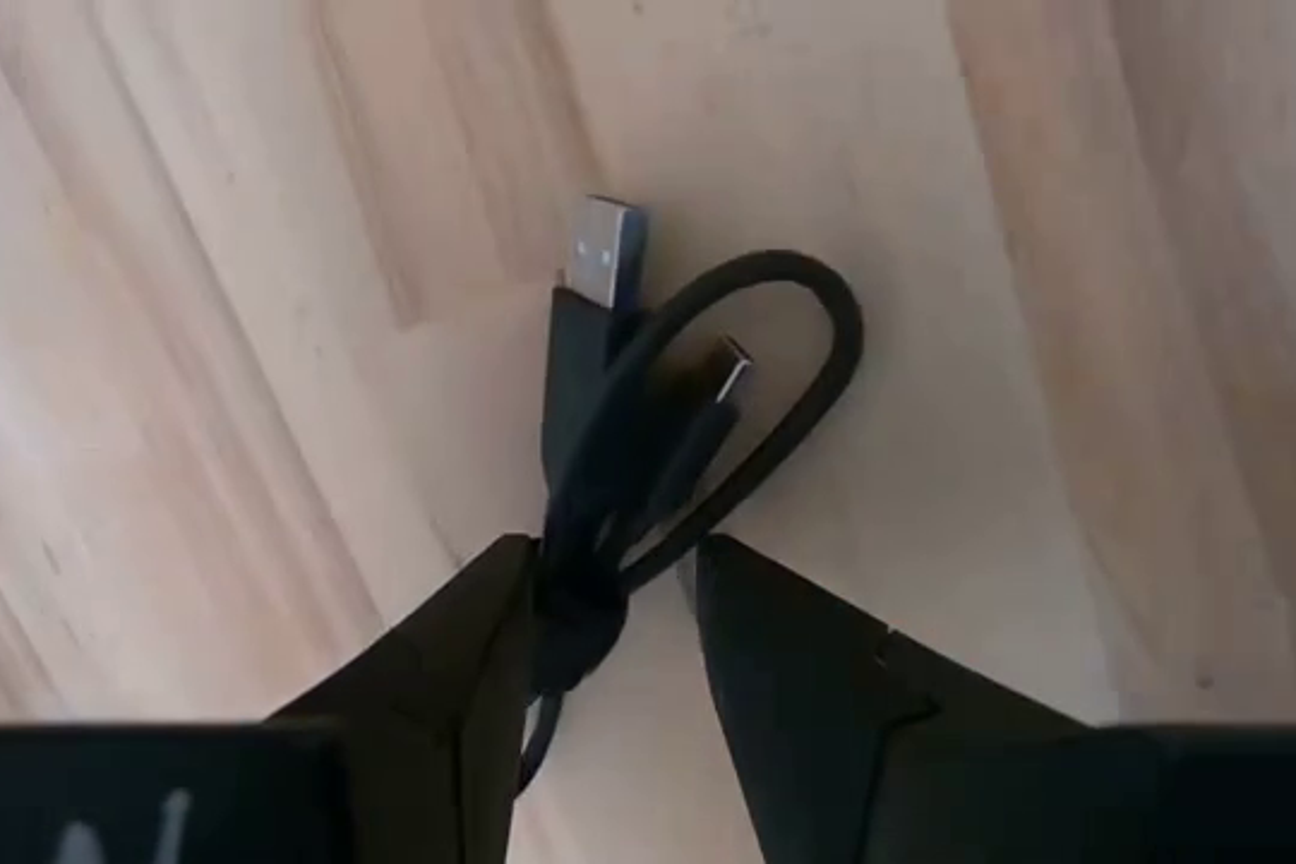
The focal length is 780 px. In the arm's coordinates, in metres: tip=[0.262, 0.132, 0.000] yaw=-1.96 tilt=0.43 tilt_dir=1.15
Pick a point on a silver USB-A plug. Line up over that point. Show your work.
Silver USB-A plug: at (608, 241)
Where the gripper would land: (623, 572)
Gap right in the picture ≈ -0.003 m
Gap up in the picture ≈ 0.045 m
Picture right, in the arm's axes = (cos(yaw), sin(yaw)) = (cos(-1.96), sin(-1.96)) = (-0.379, -0.925)
Picture up, in the arm's axes = (-sin(yaw), cos(yaw)) = (0.925, -0.379)
Move = gap right * picture right + gap up * picture up = -0.003 * (-0.379, -0.925) + 0.045 * (0.925, -0.379) = (0.043, -0.014) m
Goal = tip + move = (0.262, 0.132) + (0.043, -0.014) = (0.305, 0.118) m
Distance to move = sqrt(0.043^2 + (-0.014)^2) = 0.045 m
Lined up before the move (within 0.02 m)? 0.045 >= 0.02, so no
